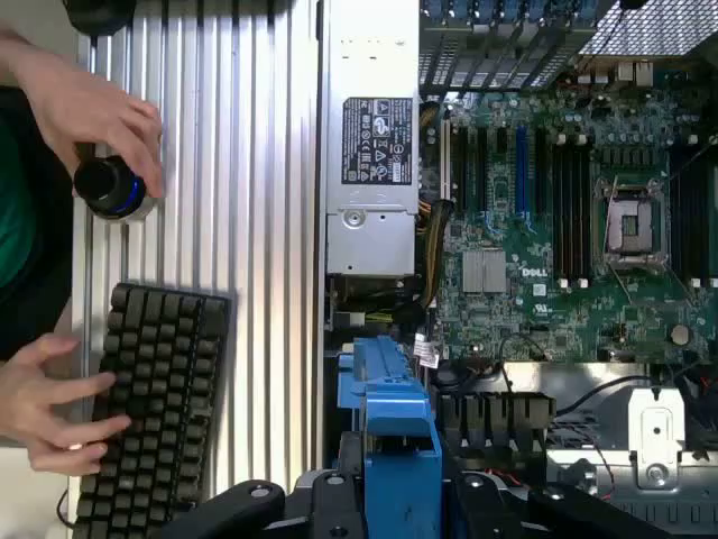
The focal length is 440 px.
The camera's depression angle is 87 degrees.
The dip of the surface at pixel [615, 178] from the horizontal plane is 2 degrees.
